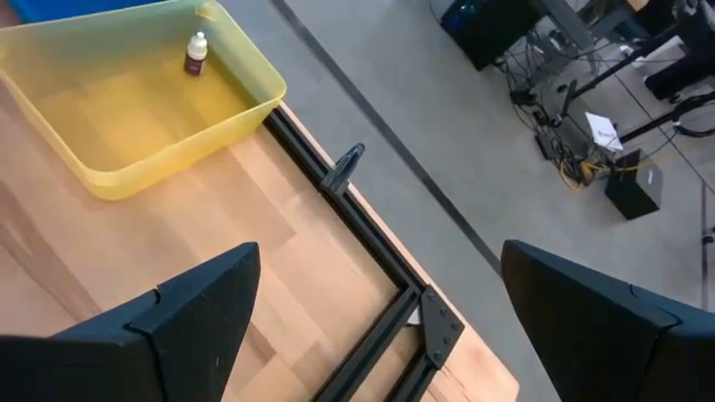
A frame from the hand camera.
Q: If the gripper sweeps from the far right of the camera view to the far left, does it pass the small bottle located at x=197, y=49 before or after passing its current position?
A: After.
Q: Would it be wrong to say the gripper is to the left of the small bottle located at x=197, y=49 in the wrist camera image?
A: Yes.
